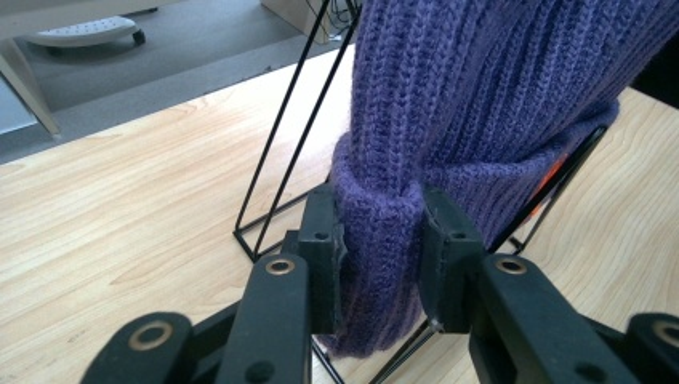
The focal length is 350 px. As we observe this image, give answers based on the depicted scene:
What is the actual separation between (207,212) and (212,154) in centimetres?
7.3

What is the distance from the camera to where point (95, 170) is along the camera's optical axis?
32.6cm

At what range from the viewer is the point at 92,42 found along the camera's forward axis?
4.657 ft

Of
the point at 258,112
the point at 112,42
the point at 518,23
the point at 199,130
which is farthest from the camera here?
the point at 112,42

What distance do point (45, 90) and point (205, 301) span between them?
1.556 metres

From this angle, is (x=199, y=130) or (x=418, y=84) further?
(x=199, y=130)

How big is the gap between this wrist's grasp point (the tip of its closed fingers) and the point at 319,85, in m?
0.351

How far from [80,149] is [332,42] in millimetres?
1524

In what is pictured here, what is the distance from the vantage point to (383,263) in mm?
91

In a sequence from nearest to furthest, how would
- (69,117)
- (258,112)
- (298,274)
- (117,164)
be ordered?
1. (298,274)
2. (117,164)
3. (258,112)
4. (69,117)

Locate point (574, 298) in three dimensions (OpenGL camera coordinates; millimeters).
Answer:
(185, -84, -270)

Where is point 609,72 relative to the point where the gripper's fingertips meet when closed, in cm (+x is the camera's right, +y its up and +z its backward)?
(7.9, 4.6, -0.1)

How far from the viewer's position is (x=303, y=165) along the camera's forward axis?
0.344 metres

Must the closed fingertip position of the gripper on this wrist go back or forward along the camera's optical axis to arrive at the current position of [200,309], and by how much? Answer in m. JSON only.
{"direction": "forward", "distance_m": 0.136}

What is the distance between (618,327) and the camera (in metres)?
0.257

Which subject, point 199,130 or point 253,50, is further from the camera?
point 253,50

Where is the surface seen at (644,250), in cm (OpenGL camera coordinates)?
(27.2, -5.3, -30.5)

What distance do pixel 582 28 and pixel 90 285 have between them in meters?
0.321

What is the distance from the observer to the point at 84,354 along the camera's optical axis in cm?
22.5

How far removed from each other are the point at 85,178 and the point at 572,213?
0.457 metres

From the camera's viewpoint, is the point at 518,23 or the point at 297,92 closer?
the point at 518,23

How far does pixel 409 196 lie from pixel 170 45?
1815 millimetres

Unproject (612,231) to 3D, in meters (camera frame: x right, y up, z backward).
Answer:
(0.252, -0.037, -0.316)

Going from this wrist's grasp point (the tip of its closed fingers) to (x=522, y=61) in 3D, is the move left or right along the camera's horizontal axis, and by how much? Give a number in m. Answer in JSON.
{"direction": "right", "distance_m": 0.037}

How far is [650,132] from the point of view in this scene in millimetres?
415

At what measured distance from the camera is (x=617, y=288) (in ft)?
0.913

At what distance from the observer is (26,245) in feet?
0.893
